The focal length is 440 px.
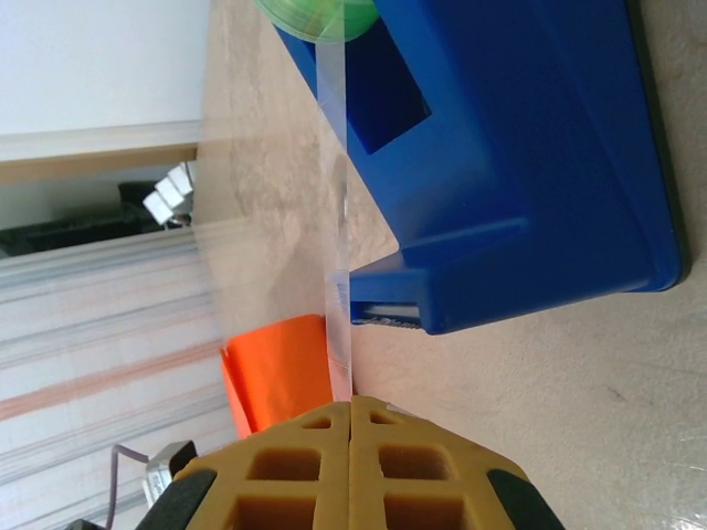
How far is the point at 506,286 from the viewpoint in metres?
0.084

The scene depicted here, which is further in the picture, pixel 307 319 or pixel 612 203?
pixel 307 319

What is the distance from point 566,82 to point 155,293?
941 millimetres

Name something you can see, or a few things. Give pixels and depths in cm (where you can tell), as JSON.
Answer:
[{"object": "green roll", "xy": [322, 14]}, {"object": "orange packet", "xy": [282, 370], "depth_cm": 27.8}]

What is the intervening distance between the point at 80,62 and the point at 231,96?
0.242 m

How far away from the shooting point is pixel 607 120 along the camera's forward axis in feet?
0.293

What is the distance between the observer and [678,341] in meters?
0.107

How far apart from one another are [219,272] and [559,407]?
655 millimetres

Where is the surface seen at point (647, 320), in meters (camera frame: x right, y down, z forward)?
(0.078, 0.015, 0.113)

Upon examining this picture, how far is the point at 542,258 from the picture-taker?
3.39 inches

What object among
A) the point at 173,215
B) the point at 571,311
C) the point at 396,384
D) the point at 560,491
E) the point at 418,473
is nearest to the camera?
the point at 418,473

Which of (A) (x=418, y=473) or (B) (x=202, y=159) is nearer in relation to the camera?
(A) (x=418, y=473)

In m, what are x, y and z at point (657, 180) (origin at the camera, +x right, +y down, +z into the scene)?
(0.067, -0.018, 0.093)

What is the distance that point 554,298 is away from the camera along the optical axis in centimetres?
8.8

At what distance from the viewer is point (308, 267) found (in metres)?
0.334

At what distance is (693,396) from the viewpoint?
10.7 centimetres

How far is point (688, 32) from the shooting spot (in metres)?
0.091

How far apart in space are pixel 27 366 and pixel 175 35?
2.146 ft
